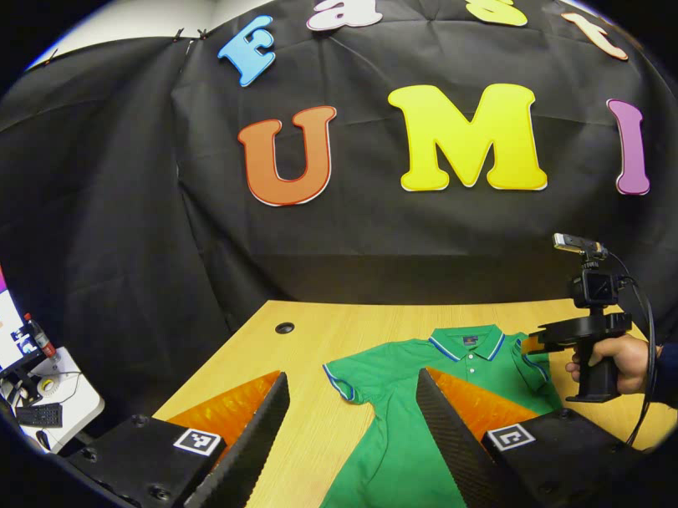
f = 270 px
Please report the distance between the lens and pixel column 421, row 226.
About 58 centimetres.

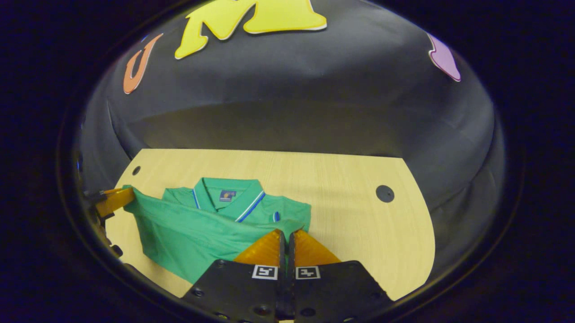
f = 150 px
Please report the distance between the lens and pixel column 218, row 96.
About 25 centimetres.

